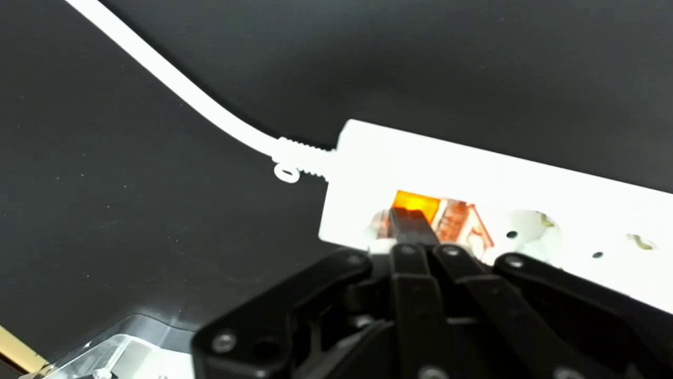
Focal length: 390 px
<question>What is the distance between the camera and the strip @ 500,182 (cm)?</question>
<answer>It's roughly 17.2 cm from the lens.</answer>
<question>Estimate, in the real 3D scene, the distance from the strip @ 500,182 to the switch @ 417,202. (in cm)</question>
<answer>Roughly 3.7 cm in a straight line.</answer>
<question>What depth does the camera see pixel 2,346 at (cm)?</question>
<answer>35.6 cm from the camera.</answer>
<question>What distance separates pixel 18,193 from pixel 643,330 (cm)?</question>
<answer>About 32.3 cm, straight-line.</answer>
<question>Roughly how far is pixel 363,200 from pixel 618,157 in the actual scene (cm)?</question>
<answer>Straight line: 12.5 cm.</answer>
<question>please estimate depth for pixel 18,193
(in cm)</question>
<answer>The camera is 25.0 cm from pixel 18,193.</answer>
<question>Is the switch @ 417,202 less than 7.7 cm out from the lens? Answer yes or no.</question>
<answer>no</answer>
